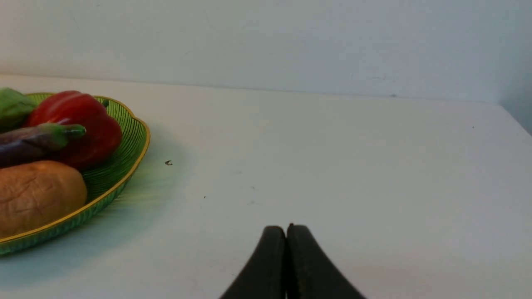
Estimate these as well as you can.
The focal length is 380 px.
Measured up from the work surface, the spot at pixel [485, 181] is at 0.0 cm.
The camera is 24.3 cm above the work surface.
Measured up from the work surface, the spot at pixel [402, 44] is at 8.3 cm.
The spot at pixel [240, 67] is 3.3 cm above the work surface.
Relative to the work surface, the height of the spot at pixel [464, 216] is 0.0 cm.
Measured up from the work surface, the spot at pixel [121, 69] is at 1.7 cm.
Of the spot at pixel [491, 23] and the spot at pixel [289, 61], the spot at pixel [289, 61] is lower.
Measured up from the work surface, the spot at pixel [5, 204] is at 5.1 cm.
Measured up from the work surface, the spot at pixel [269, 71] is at 2.9 cm.
